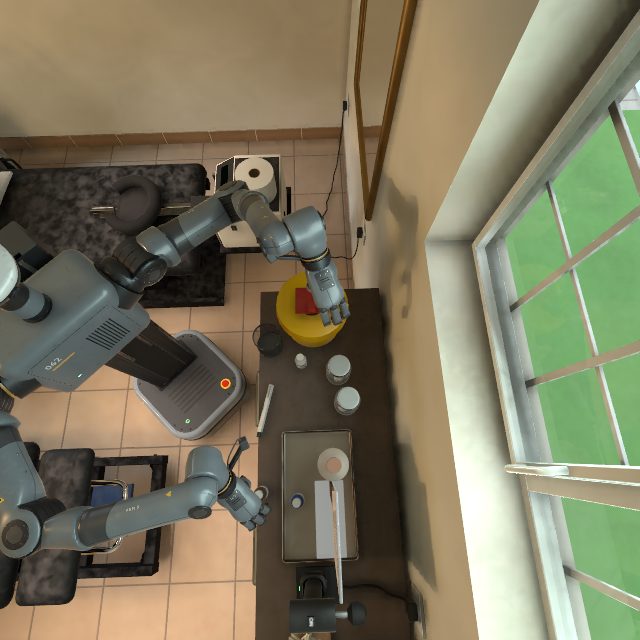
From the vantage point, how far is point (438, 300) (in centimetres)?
72.8

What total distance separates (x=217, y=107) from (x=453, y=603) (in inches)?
102.95

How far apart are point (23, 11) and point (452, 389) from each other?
100.21 inches

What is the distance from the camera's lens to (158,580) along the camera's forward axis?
1809mm

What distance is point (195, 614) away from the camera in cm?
176.5

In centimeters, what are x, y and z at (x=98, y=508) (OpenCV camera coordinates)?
(-43.1, 36.7, 75.8)

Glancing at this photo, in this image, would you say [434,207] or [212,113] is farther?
[212,113]

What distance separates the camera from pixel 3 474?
29.99 inches

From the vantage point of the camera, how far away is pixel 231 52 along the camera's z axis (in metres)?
2.059

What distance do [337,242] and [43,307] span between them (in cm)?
176.8

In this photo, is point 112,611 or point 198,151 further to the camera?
point 198,151

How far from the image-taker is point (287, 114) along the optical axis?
2447 mm

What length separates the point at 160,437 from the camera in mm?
2015

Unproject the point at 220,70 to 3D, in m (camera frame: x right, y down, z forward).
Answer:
(-0.549, -1.378, 2.153)

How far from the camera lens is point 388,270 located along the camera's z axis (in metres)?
1.159

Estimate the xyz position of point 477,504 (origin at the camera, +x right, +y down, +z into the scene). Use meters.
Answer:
(0.249, 0.291, 0.616)

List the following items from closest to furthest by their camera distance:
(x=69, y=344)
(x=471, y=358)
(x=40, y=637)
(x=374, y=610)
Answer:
(x=471, y=358)
(x=69, y=344)
(x=374, y=610)
(x=40, y=637)

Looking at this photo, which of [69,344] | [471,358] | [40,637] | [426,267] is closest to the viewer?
[471,358]

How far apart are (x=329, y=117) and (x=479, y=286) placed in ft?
7.113

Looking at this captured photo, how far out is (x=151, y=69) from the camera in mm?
2133

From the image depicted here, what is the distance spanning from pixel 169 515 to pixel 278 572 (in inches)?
17.60

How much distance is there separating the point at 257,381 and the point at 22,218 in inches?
51.59

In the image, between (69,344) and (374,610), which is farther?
(374,610)
